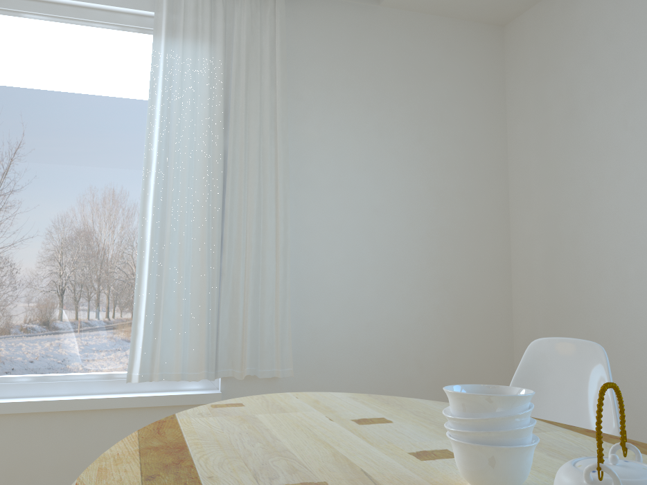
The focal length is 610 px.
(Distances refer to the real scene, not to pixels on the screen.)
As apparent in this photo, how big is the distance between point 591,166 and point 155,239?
7.14 feet

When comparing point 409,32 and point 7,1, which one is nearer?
point 7,1

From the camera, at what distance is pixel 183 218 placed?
2998 millimetres

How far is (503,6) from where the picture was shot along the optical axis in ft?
11.5

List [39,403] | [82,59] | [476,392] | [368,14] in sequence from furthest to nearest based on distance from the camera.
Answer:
[368,14] → [82,59] → [39,403] → [476,392]

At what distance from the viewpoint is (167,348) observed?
293 cm

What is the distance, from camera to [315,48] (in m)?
3.37

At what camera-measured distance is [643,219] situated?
8.89 ft

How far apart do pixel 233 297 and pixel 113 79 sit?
4.21ft

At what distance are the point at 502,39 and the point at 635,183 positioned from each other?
146cm

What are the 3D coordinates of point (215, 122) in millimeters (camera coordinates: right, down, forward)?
(-547, -609, 3091)

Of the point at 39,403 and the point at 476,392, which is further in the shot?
the point at 39,403

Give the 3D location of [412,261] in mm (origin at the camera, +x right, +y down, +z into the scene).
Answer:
(502, 104, 3462)

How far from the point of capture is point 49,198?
3003mm

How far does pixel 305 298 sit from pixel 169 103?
1229 millimetres

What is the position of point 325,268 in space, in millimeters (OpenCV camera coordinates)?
(13, 140, 3306)

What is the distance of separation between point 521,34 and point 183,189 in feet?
7.21

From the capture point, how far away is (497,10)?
11.6ft

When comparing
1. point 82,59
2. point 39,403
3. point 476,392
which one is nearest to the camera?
point 476,392

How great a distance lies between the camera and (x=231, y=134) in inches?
123

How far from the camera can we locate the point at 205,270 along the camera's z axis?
299 centimetres

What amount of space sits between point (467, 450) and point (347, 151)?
253cm
